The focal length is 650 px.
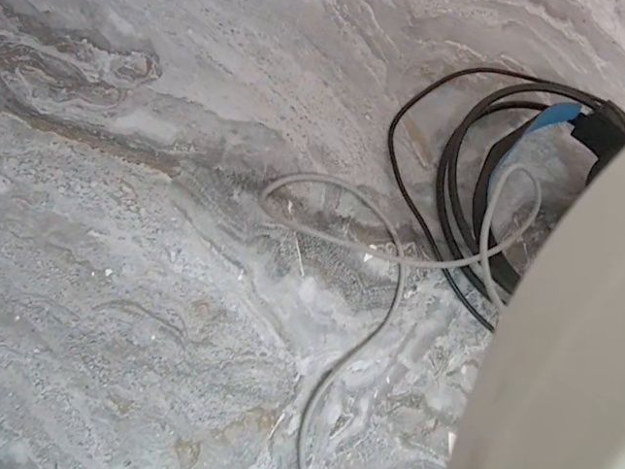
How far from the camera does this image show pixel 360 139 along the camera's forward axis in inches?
18.47

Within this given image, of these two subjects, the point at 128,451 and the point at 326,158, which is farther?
the point at 326,158

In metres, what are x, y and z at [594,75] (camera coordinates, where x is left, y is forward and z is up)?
(-0.266, 0.567, 0.140)

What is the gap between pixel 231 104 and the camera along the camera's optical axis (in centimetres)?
44.2

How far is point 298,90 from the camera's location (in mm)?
460

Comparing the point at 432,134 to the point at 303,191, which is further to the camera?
the point at 432,134

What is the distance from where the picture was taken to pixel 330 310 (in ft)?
1.427

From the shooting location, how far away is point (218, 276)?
1.368 ft

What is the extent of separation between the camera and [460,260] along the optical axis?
0.464m

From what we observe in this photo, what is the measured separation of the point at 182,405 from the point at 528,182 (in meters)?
0.298

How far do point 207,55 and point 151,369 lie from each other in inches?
7.30

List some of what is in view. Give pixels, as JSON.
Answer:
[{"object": "black headphones", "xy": [553, 137]}]

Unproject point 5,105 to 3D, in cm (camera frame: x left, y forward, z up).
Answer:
(16.4, 40.0, 7.0)

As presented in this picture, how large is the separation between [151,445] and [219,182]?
0.143m

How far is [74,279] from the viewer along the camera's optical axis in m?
0.392

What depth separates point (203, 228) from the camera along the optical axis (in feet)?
1.377

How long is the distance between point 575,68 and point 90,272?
1.398 feet

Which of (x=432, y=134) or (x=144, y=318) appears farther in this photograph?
(x=432, y=134)
